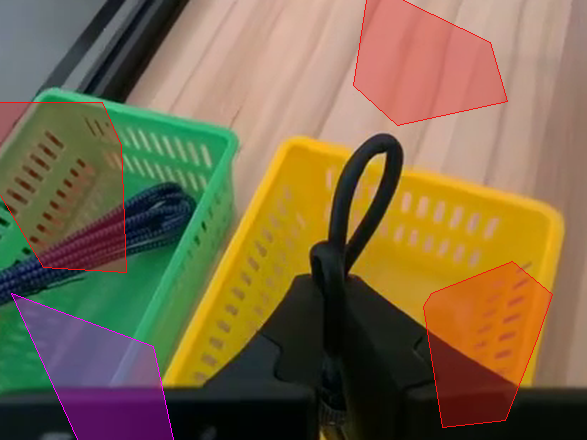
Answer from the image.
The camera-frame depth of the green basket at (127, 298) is 9.2 inches.
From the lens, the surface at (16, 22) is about 59.7 inches away.
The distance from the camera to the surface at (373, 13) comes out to 11.8 inches.
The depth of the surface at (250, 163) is 10.4 inches.
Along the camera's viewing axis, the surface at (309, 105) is 10.9 inches out.
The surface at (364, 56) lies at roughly 11.3 inches from the camera.
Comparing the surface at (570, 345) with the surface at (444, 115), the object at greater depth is the surface at (444, 115).
